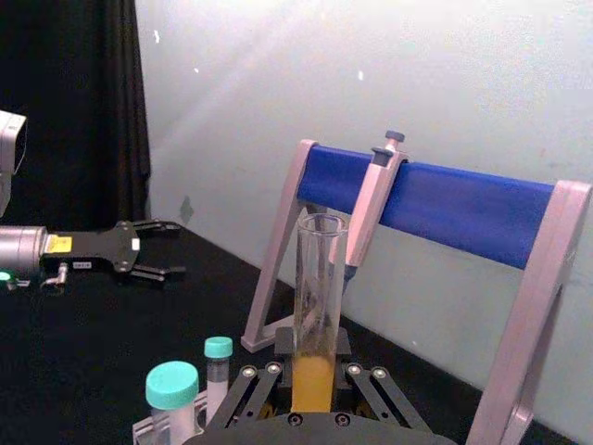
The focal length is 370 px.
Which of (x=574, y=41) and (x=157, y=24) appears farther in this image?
(x=157, y=24)

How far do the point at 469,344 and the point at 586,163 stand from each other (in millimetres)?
242

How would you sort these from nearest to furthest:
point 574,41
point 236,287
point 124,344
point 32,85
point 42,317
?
point 574,41
point 124,344
point 42,317
point 236,287
point 32,85

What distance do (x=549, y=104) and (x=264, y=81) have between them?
0.43 meters

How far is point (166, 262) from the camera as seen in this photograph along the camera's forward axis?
2.339 feet

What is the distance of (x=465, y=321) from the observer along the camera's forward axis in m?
0.45

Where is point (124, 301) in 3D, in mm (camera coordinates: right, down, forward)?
(-262, 123, 562)

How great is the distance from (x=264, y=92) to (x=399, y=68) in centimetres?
26.4

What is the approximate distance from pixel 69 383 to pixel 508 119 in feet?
1.81

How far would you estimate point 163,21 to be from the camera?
33.09 inches

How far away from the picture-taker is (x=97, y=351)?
17.63 inches

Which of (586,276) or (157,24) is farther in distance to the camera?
(157,24)

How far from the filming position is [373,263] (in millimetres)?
533

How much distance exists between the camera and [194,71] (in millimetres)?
788

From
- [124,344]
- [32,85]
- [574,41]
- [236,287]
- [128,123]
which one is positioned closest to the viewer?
[574,41]

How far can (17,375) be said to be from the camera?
15.75 inches

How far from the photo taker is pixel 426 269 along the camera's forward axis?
1.564 ft

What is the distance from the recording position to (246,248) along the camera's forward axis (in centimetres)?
75.8

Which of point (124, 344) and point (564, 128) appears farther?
point (124, 344)

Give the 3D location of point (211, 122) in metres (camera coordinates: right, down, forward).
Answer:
(-0.175, -0.212, 0.772)

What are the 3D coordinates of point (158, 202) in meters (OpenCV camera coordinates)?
(-0.375, -0.056, 1.010)

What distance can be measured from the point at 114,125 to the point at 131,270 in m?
0.69

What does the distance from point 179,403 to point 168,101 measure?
0.80m
